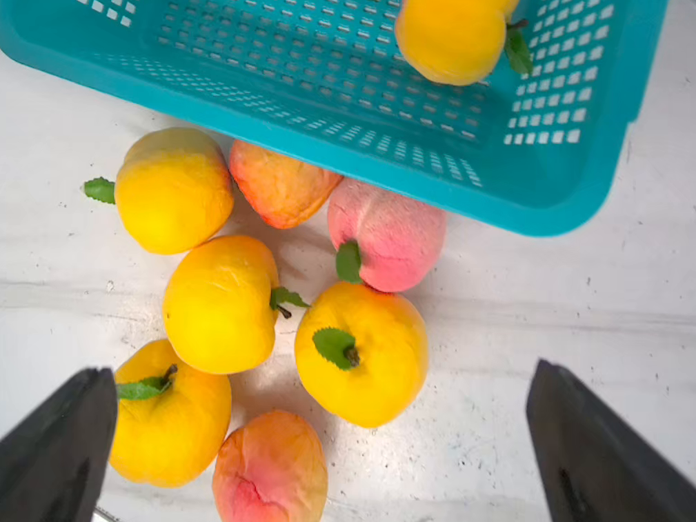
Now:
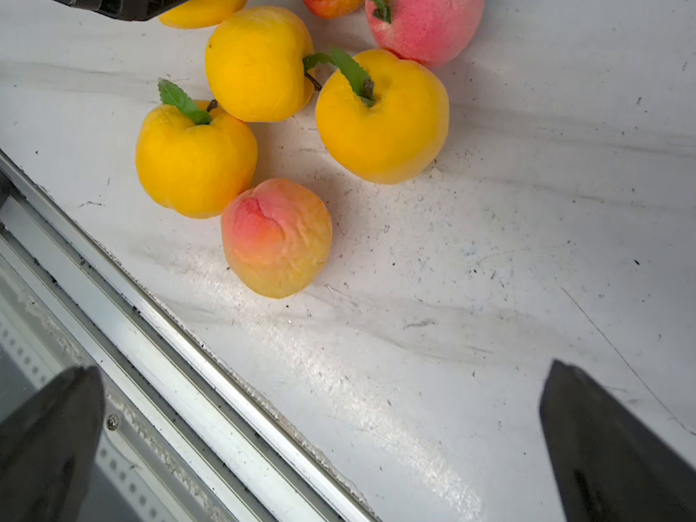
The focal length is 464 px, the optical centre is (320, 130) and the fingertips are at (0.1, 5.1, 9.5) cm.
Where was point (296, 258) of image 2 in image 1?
out of view
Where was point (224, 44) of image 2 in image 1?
[187, 314]
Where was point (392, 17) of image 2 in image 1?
[366, 265]
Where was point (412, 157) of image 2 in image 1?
[401, 408]
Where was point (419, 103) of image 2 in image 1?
[404, 364]
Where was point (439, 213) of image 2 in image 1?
[423, 409]
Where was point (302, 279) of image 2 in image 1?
out of view
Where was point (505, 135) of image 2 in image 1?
[475, 324]
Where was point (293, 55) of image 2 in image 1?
[262, 315]
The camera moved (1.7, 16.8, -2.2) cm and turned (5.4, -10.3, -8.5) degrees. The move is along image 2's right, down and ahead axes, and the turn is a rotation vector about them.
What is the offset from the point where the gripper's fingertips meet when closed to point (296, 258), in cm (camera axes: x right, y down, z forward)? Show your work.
Match in image 1: out of view, so can't triangulate
Depth ≈ 26.8 cm
Right of the camera ≈ -1.4 cm
Down from the camera ≈ 6.9 cm
From the fingertips = (right, down, depth) - fingertips = (-1.4, 6.9, 26.8) - (0.1, 5.1, 9.5) = (-1.5, 1.8, 17.3) cm
Would the fingertips close on that exact spot? no
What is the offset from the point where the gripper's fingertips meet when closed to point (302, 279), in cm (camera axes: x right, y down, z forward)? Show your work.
Match in image 1: out of view, so can't triangulate
Depth ≈ 27.6 cm
Right of the camera ≈ -1.1 cm
Down from the camera ≈ 8.3 cm
From the fingertips = (right, down, depth) - fingertips = (-1.1, 8.3, 27.6) - (0.1, 5.1, 9.5) = (-1.2, 3.2, 18.1) cm
Would the fingertips close on that exact spot? no
